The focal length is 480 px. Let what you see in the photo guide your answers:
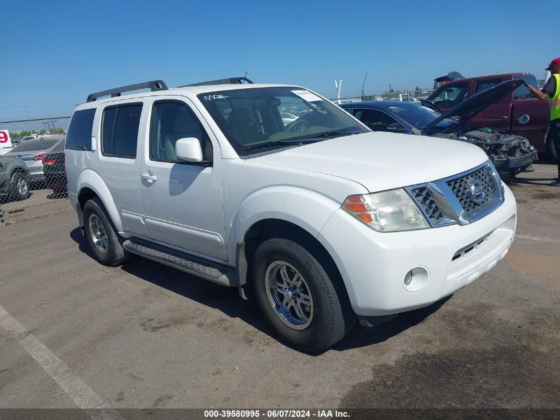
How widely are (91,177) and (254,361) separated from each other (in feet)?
10.8

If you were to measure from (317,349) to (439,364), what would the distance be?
0.83m

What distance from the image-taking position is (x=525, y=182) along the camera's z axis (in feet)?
28.9

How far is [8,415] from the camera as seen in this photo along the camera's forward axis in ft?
10.5

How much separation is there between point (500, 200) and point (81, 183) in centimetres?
465

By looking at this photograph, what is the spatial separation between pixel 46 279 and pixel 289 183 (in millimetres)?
4079

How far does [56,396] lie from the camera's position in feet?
11.0

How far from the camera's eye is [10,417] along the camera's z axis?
3178mm

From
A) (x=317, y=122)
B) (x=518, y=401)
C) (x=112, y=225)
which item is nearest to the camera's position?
(x=518, y=401)

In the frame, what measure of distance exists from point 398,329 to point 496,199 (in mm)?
1252

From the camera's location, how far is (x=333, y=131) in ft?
15.0

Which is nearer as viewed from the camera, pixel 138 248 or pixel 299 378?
pixel 299 378

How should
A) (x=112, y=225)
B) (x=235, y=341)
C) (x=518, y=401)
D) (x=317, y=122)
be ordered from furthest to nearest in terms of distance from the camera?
1. (x=112, y=225)
2. (x=317, y=122)
3. (x=235, y=341)
4. (x=518, y=401)

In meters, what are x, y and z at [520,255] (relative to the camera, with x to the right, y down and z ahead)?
(2.55, 0.49, 5.08)

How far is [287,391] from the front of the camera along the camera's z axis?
3117 mm

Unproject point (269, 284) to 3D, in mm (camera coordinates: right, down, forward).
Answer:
(-81, 568, 3664)

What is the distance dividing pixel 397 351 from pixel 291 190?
1.40 metres

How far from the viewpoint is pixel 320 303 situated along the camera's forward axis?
3223mm

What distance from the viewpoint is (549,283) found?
4328 millimetres

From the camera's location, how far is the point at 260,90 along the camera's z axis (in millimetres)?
4742

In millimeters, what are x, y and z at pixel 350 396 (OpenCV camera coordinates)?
(440, 1166, 2996)

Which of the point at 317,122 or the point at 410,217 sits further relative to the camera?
the point at 317,122

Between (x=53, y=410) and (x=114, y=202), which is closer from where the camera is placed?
(x=53, y=410)
